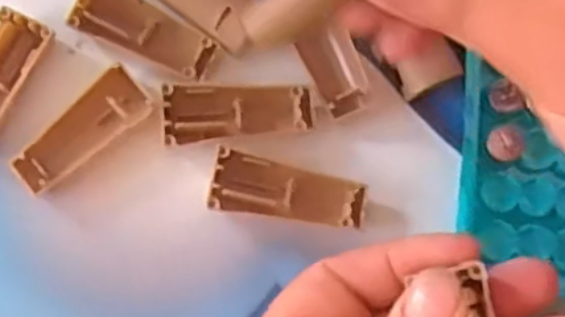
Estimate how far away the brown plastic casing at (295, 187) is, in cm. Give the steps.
Endpoints: (212, 176), (363, 214)
Real span ≈ 5.0 cm
Span in pixels = √((363 - 212)² + (214 - 176)²) = 156 px
Focal length ≈ 830 px
Depth = focal length × real span / span in pixels = 830 × 5.0 / 156 = 26.6 cm
